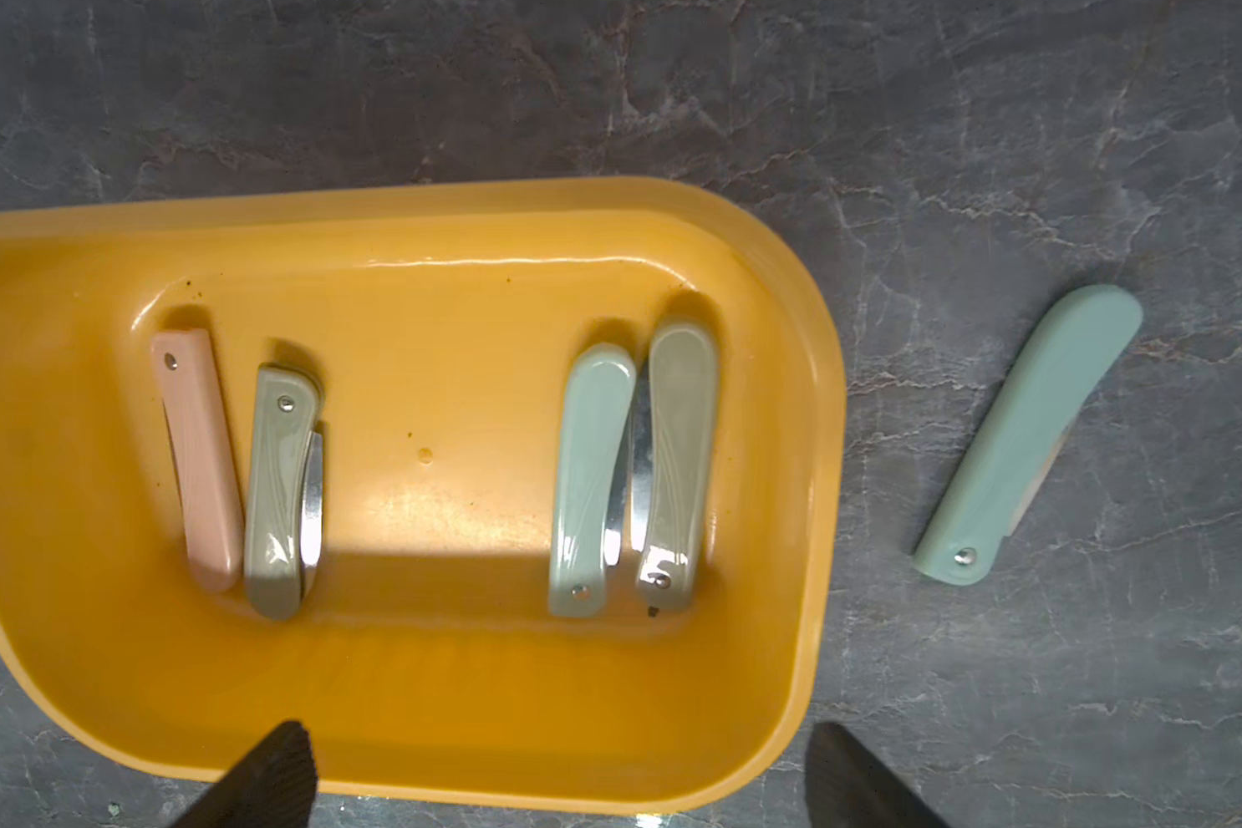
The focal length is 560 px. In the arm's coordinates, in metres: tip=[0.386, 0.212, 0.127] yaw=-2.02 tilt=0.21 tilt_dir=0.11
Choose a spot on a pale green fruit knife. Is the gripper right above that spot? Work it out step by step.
Pale green fruit knife: at (1077, 342)
Spot straight below the gripper: (589, 495)
Gap right in the picture ≈ 0.143 m
Gap up in the picture ≈ 0.053 m
Picture right, in the arm's axes = (cos(yaw), sin(yaw)) = (cos(-2.02), sin(-2.02)) = (-0.434, -0.901)
Picture up, in the arm's axes = (-sin(yaw), cos(yaw)) = (0.901, -0.434)
Move = gap right * picture right + gap up * picture up = 0.143 * (-0.434, -0.901) + 0.053 * (0.901, -0.434) = (-0.014, -0.152) m
New position = tip + move = (0.386, 0.212) + (-0.014, -0.152) = (0.372, 0.060) m
Distance to move = sqrt((-0.014)^2 + (-0.152)^2) = 0.153 m
Lined up (within 0.02 m)? 0.153 >= 0.02, so no
